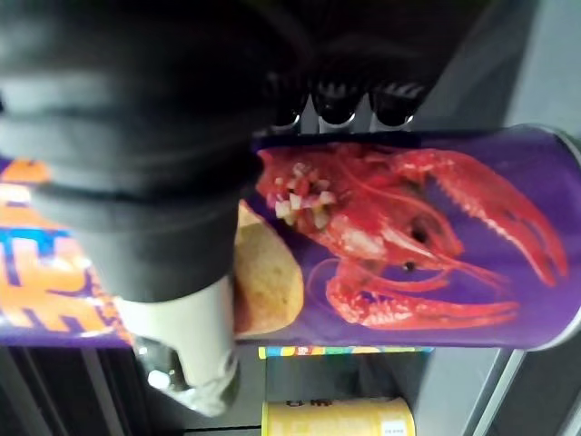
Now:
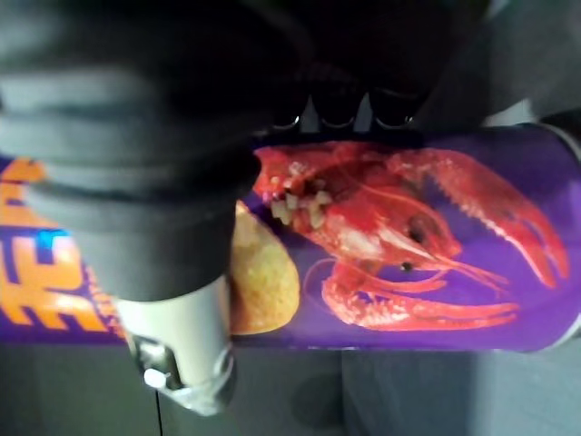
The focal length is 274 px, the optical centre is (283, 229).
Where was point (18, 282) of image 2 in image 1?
moved
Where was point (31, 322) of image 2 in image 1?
moved
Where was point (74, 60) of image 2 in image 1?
on the gripper
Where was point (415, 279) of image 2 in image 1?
moved
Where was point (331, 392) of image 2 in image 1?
hidden
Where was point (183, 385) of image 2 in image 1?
on the gripper
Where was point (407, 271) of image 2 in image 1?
moved
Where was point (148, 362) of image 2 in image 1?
on the gripper
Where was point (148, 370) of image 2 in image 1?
on the gripper
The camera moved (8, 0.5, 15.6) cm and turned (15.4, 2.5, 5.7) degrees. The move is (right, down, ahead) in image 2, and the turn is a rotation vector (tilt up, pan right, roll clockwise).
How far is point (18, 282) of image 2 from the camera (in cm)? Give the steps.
Same point in image 1: it moved, so can't triangulate
Depth by eye ≈ 7.7 cm
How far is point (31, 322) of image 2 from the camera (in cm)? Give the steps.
Same point in image 1: it moved, so can't triangulate
Depth by eye ≈ 8.2 cm
